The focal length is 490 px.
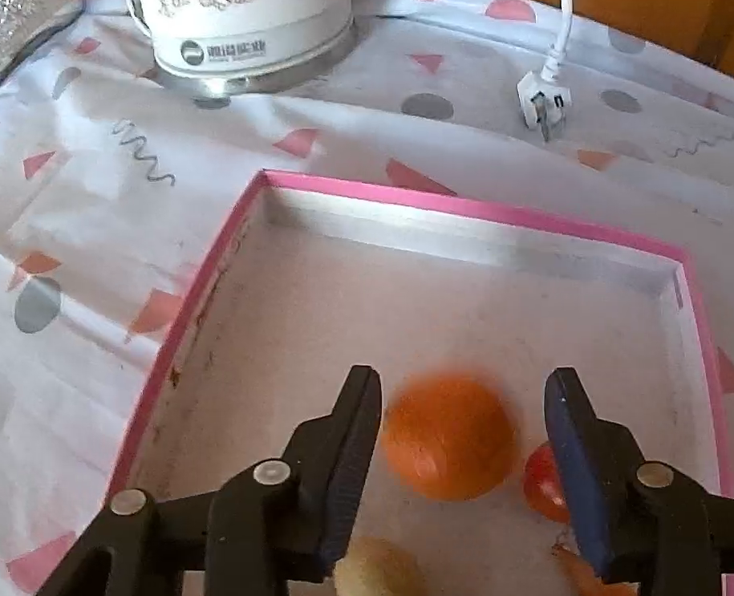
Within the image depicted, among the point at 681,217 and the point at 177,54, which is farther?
the point at 177,54

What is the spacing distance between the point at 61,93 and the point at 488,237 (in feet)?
1.04

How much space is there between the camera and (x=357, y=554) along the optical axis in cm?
12.4

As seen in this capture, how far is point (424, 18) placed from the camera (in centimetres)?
33.1

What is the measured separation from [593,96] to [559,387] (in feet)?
0.88

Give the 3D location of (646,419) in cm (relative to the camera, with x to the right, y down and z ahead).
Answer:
(10.4, 4.9, 16.2)

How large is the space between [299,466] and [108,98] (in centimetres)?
29.6

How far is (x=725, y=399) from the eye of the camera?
168mm

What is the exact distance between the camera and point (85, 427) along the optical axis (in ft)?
0.55

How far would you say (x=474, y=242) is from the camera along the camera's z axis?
0.20m

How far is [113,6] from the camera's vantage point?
372 mm

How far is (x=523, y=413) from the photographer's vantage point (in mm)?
167

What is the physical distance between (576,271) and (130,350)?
18.8cm

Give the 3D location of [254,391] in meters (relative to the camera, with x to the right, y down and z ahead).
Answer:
(-0.041, 0.034, 0.173)

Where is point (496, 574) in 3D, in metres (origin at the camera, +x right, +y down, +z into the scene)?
(0.037, 0.089, 0.135)

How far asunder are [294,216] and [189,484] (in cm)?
11.6

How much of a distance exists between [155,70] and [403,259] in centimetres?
24.4

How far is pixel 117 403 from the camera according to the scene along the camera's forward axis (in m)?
0.17

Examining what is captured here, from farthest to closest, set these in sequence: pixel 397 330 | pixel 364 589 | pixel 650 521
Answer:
pixel 397 330
pixel 364 589
pixel 650 521

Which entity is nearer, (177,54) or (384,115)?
(384,115)

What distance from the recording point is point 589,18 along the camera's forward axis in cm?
31.4

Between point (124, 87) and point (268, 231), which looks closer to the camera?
point (268, 231)

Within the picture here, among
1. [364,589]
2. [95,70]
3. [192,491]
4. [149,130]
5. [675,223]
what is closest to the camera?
[364,589]
